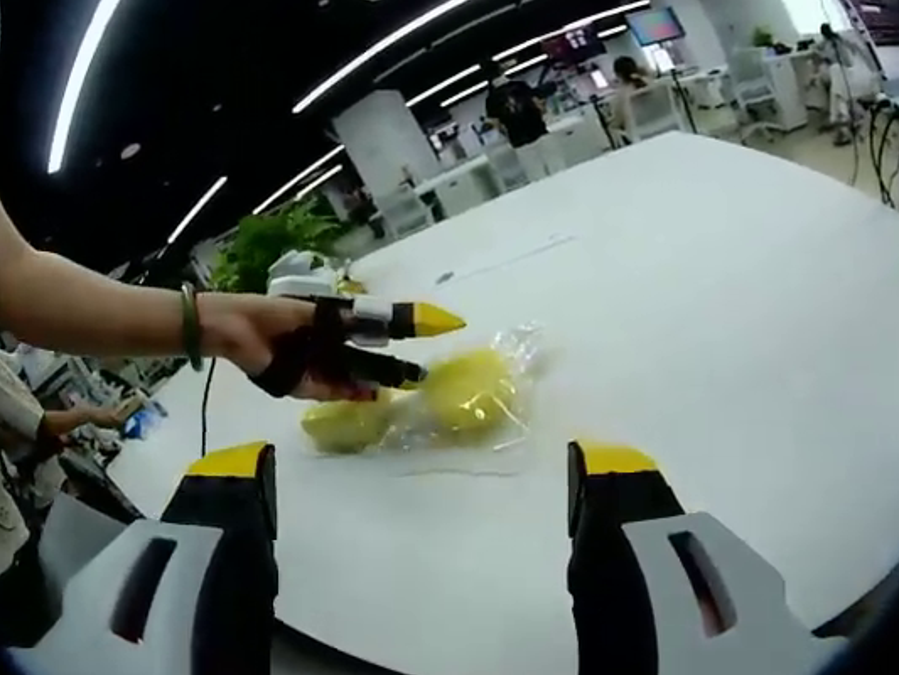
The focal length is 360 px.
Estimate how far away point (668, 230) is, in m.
0.387
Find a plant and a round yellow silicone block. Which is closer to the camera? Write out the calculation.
Plant: at (304, 228), depth ≈ 88.9 cm
Round yellow silicone block: at (469, 390), depth ≈ 27.8 cm
Comparison: 27.8 < 88.9
Closer to the camera: round yellow silicone block
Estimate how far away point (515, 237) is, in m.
0.687
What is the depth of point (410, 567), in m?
0.185
